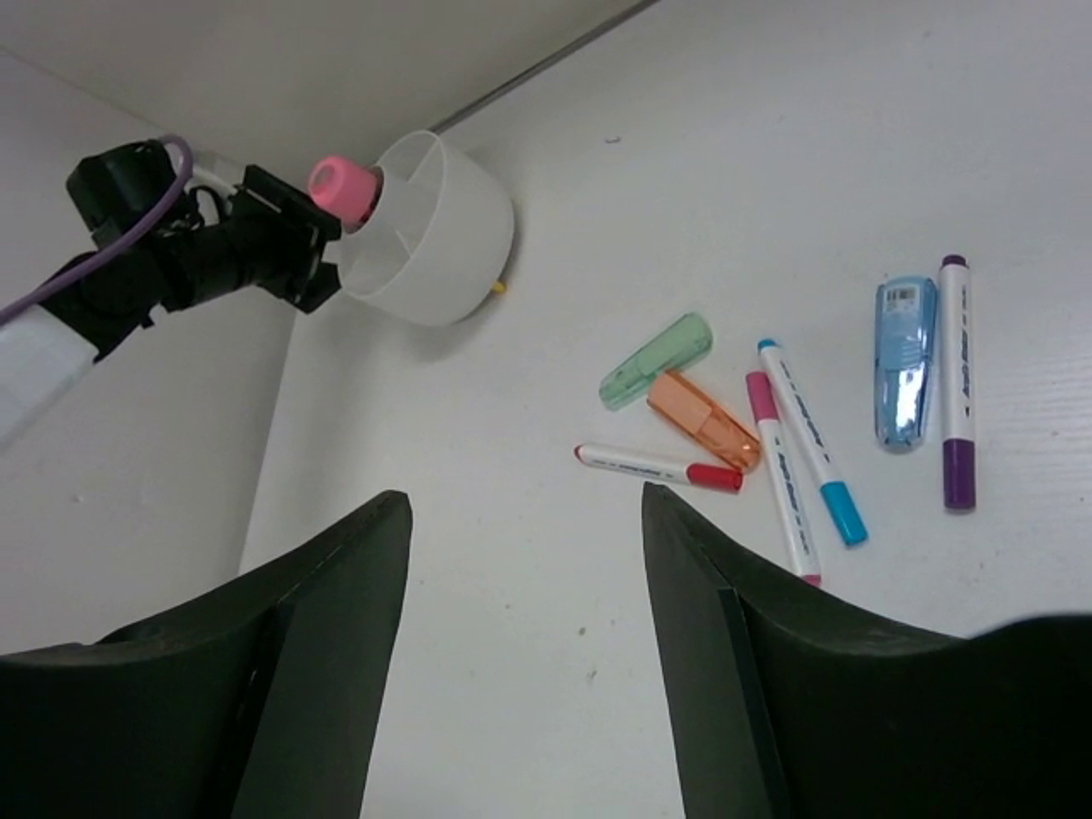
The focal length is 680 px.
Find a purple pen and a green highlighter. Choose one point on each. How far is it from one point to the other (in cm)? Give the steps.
Purple pen: pixel (958, 374), depth ≈ 30.8 cm
Green highlighter: pixel (685, 342), depth ≈ 42.2 cm
Offset across the image ≈ 10.7 cm
Depth offset = 42.2 - 30.8 = 11.4 cm
Total distance = √(offset across the image² + depth offset²) = √(10.7² + 11.4²) = 15.6 cm
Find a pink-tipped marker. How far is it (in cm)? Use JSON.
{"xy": [787, 490], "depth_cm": 35.2}
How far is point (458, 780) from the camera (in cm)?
46.3
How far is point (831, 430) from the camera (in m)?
0.350
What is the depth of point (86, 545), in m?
0.715
